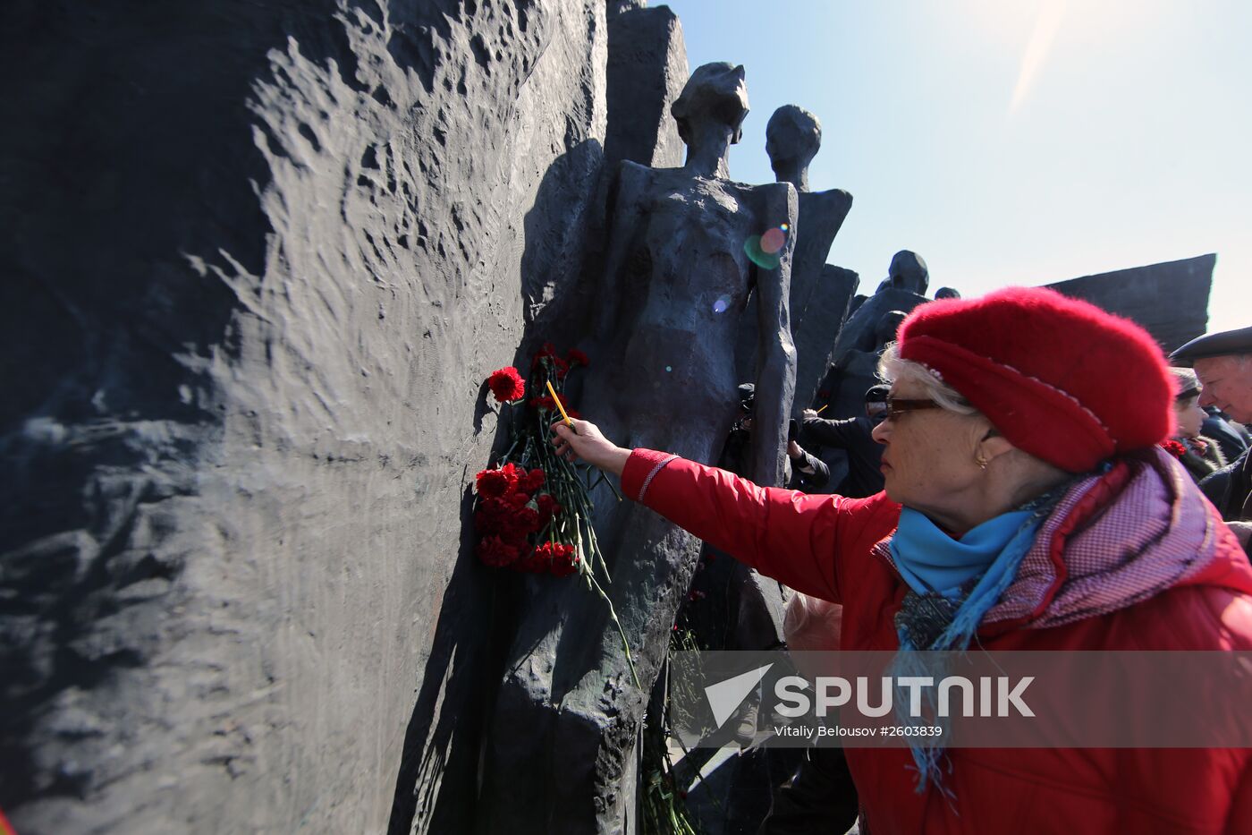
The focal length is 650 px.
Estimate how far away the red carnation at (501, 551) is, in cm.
209.2
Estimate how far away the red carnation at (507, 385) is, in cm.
209.6
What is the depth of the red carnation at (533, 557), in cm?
218.6
